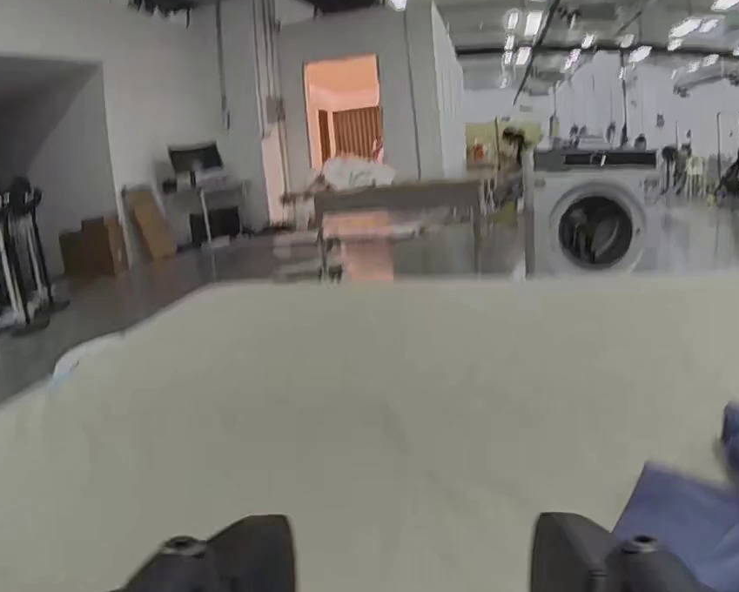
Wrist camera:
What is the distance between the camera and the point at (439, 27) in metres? 6.74 m
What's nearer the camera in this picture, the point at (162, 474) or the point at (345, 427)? the point at (162, 474)
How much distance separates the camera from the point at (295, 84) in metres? 6.90 m
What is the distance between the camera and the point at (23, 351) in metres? 2.73 m
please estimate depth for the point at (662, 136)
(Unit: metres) 7.04 m
